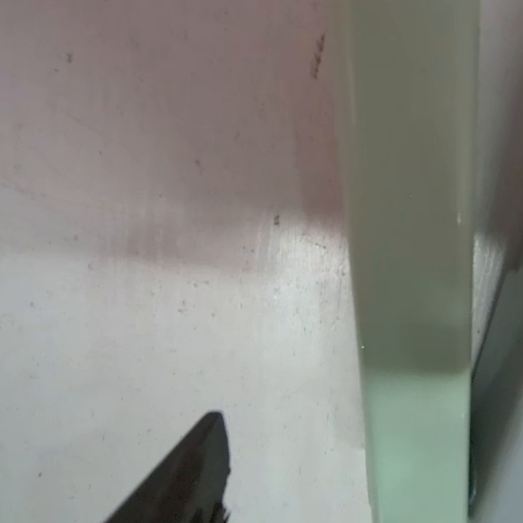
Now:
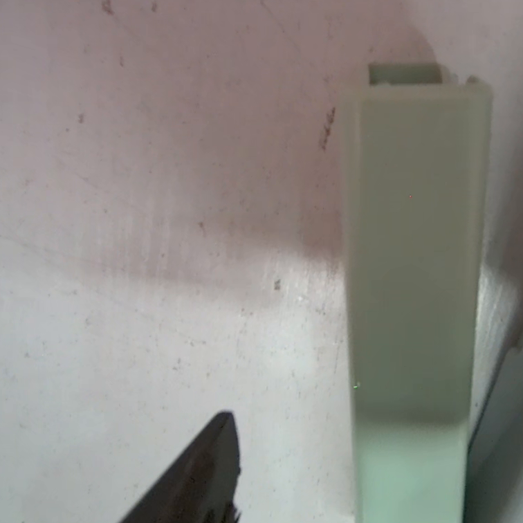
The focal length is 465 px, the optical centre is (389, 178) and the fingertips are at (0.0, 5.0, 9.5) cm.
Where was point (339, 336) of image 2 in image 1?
[341, 269]
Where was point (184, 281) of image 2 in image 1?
[184, 221]
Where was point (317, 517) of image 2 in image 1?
[329, 453]
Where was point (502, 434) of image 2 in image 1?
[505, 358]
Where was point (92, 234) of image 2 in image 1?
[88, 177]
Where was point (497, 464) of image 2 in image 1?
[498, 392]
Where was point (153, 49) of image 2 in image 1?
out of view
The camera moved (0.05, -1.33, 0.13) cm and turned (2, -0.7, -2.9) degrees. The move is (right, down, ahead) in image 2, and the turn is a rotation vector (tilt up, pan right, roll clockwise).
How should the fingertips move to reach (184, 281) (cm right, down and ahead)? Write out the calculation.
Match in image 1: (184, 221)
Lens distortion: small
Corrected for the turn = (184, 221) rotated by (-2, 0.7, 2.9) degrees = (188, 227)
Disparity in y = 227 - 281 = -54 px
Pixels from centre = 227 - 178 = 49 px
Depth = (focal length × move down - pixels from centre × move ahead) / disparity = (465 × (-1.33) - 49 × 0.13) / (-54) = (-618.45 - 6.37) / (-54) = -624.82 / (-54) = 11.6 cm
Right of the camera ≈ -5.1 cm
Down from the camera ≈ 2.4 cm
Offset = (right, down, depth) - fingertips = (-5.1, 2.4, 11.6) - (0.0, 5.0, 9.5) = (-5.1, -2.6, 2.1) cm
Between the fingers? no
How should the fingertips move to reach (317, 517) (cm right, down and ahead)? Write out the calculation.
Match in image 1: (329, 453)
Lens distortion: small
Corrected for the turn = (329, 453) rotated by (-2, 0.7, 2.9) degrees = (319, 472)
Disparity in y = 472 - 517 = -45 px
Pixels from centre = 472 - 178 = 294 px
Depth = (focal length × move down - pixels from centre × move ahead) / disparity = (465 × (-1.33) - 294 × 0.13) / (-45) = (-618.45 - 38.22) / (-45) = -656.67 / (-45) = 14.6 cm
Right of the camera ≈ -2.3 cm
Down from the camera ≈ 10.0 cm
Offset = (right, down, depth) - fingertips = (-2.3, 10.0, 14.6) - (0.0, 5.0, 9.5) = (-2.3, 5.0, 5.1) cm
Between the fingers? no
